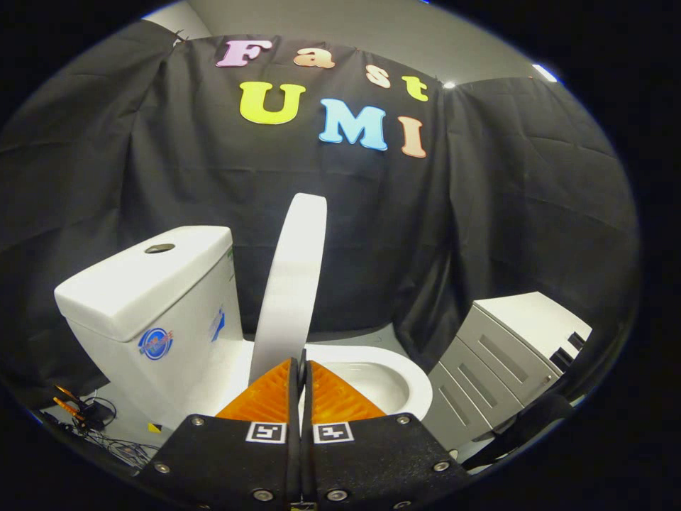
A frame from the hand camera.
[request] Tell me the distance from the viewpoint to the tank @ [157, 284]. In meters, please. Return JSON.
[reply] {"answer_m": 0.163}
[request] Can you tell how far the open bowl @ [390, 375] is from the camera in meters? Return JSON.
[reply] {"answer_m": 0.508}
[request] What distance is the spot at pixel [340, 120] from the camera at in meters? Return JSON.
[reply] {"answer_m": 0.963}
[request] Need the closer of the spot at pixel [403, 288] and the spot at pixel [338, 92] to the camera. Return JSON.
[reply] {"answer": "spot at pixel [338, 92]"}
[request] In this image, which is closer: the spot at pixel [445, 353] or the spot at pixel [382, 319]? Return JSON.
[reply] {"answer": "spot at pixel [445, 353]"}
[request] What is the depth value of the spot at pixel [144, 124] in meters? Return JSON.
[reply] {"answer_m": 0.593}
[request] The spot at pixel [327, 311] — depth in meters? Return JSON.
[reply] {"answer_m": 1.188}
